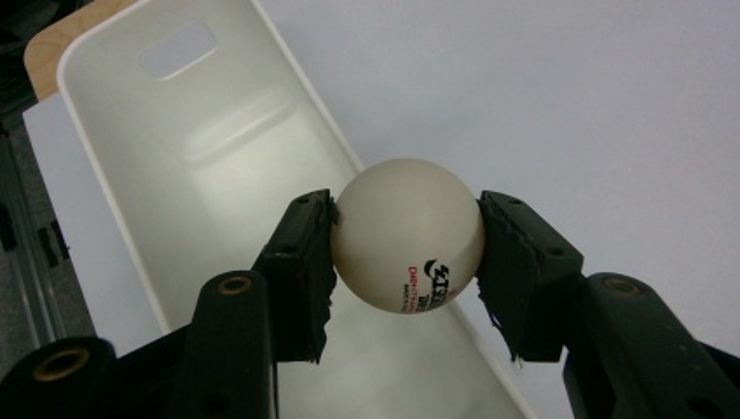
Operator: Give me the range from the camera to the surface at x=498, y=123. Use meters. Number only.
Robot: 0.241
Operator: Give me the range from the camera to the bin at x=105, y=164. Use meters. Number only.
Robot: 0.165
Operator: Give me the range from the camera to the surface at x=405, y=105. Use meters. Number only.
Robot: 0.252
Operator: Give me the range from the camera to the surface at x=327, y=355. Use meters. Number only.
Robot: 0.217
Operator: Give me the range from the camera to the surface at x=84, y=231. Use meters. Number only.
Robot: 0.262
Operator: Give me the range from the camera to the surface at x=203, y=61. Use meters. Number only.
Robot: 0.219
